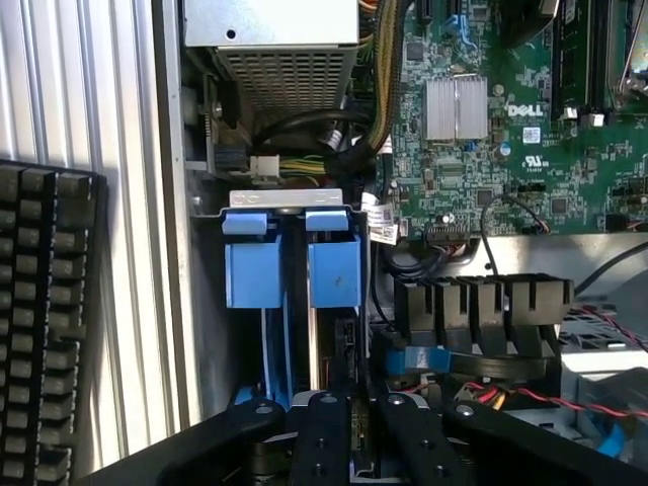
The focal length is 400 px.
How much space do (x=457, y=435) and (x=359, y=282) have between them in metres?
0.076

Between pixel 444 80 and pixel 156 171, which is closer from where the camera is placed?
pixel 444 80

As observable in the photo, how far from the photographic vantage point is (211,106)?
167 mm

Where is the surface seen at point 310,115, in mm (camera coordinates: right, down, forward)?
(-7, -69, 209)

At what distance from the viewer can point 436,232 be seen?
0.973 ft

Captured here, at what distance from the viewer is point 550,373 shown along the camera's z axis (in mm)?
227

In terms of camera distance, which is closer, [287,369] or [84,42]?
[287,369]

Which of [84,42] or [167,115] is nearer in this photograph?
[167,115]

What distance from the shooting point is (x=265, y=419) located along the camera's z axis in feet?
0.316

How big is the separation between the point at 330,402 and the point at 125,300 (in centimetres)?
26.7

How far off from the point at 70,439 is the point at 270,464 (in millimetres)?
291

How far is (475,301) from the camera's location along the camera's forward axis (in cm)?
23.1

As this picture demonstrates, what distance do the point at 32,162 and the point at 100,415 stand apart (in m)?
0.210

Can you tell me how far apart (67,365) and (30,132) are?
0.587ft

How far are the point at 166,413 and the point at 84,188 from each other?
0.192 m

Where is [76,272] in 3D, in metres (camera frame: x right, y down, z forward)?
(-0.177, 0.018, 0.283)

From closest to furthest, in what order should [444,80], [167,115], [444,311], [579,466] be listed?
[579,466] < [167,115] < [444,311] < [444,80]

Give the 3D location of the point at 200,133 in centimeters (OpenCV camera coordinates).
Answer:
(-5.3, -4.9, 17.1)

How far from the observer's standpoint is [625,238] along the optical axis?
31.5 cm

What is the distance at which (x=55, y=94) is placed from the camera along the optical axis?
0.987ft

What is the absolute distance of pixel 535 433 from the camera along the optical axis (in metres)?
0.088

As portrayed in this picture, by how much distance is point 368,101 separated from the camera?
0.927 feet

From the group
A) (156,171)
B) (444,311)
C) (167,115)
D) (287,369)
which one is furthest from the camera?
(156,171)
